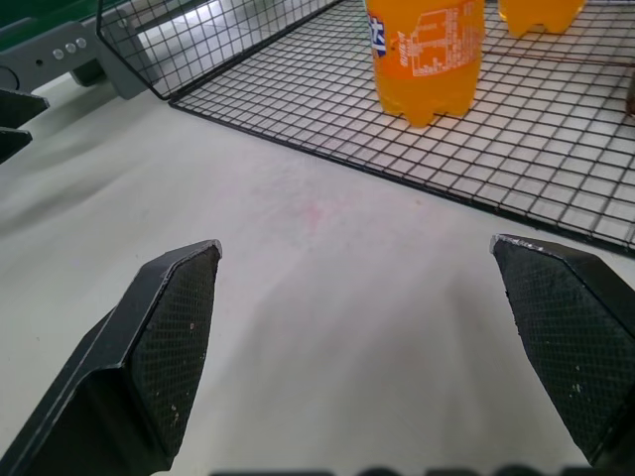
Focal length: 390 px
Operator: between pixel <440, 308> and pixel <482, 133> which is further from camera
Robot: Pixel <482, 133>
Operator: Is pixel <121, 197> more than 10 centimeters from where the picture was taken?
Robot: Yep
Operator: how far apart pixel <437, 377> and pixel <411, 285>
(in cm)
Robot: 4.1 centimeters
Operator: Along the viewing direction, how far away is pixel <437, 377>? (in cm)
Robot: 12.9 centimeters
Operator: Which is the far one, pixel <291, 189> or pixel <223, 134>?
Robot: Pixel <223, 134>
Operator: Less than 10 centimeters between the lens and pixel <411, 285>?
Robot: Nope
